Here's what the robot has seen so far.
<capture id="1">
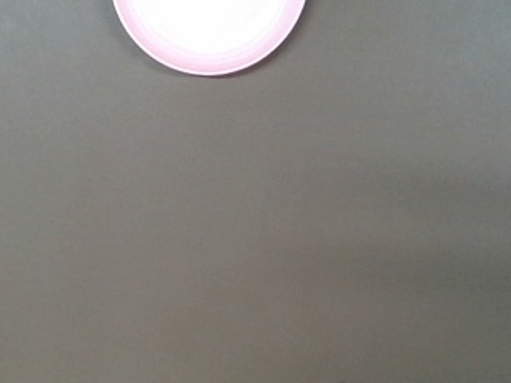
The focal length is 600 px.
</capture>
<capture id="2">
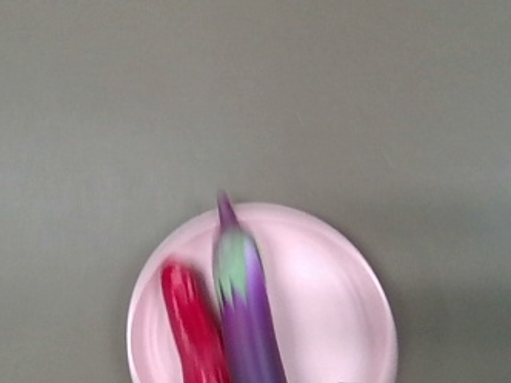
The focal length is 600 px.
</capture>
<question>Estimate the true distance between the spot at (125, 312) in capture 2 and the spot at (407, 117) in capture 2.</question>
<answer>271mm.</answer>
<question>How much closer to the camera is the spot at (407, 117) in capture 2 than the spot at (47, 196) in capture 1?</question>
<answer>171mm.</answer>
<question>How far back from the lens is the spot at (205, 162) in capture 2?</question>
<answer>479mm.</answer>
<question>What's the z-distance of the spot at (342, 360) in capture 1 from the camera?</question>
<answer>693mm.</answer>
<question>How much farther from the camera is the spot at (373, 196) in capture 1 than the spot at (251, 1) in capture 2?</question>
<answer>177mm.</answer>
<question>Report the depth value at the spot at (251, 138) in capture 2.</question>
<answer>478mm.</answer>
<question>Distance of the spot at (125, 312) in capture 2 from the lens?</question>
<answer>476mm.</answer>
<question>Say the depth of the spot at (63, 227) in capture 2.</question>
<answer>479mm.</answer>
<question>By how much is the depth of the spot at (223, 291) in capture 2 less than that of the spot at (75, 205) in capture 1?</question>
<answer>231mm.</answer>
